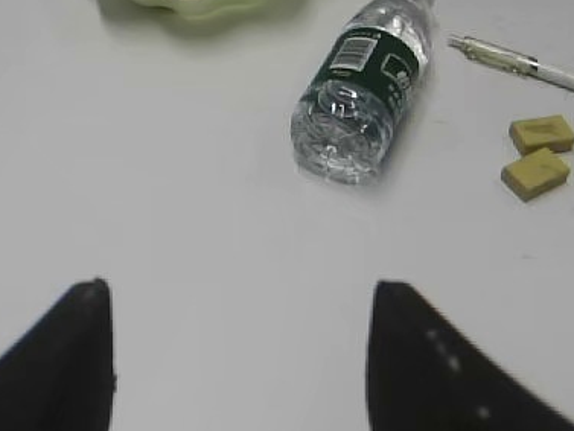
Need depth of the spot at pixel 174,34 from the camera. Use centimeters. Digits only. 54.1
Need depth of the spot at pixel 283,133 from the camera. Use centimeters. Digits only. 48.1
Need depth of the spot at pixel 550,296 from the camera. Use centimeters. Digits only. 41.5
